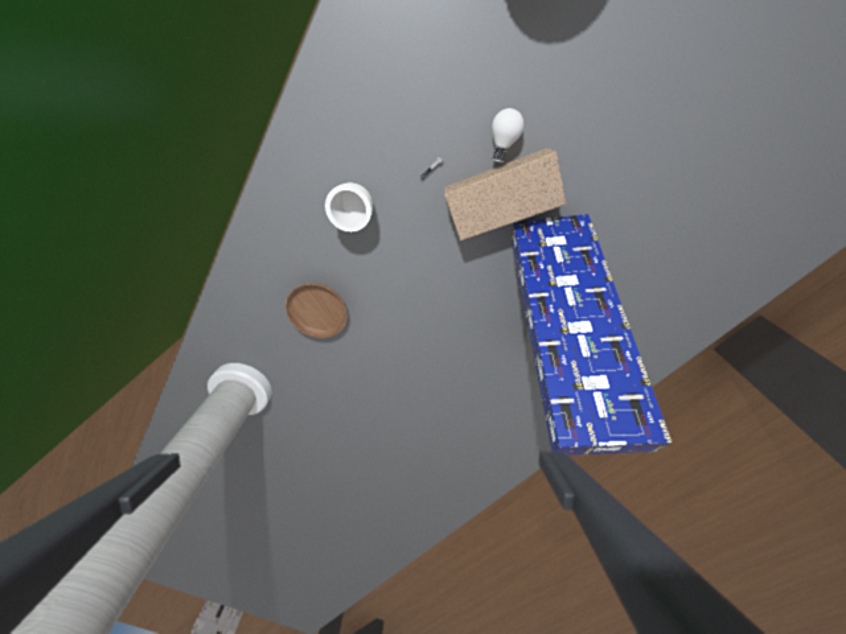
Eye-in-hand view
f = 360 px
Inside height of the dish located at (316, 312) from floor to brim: 1.0cm
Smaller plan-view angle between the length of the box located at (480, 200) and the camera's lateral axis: 21°
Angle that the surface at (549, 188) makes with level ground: 0°
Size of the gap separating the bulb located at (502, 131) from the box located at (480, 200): 0.5cm
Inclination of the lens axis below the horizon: 60°
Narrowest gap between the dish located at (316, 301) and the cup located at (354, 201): 9.0cm
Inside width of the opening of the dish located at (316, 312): 7.8cm
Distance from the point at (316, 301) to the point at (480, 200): 24.8cm
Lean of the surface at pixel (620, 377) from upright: 28°
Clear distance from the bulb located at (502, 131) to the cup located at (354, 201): 13.1cm
